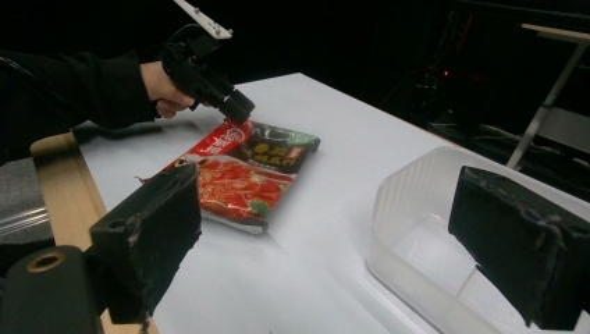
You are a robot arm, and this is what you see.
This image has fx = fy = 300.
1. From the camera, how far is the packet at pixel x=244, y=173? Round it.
About 34 centimeters
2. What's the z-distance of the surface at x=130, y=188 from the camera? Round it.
About 36 centimeters
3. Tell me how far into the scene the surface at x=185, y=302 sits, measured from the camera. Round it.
About 25 centimeters
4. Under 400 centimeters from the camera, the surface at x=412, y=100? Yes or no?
Yes
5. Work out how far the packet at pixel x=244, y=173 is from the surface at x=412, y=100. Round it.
About 166 centimeters
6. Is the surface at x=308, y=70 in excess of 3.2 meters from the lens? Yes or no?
No
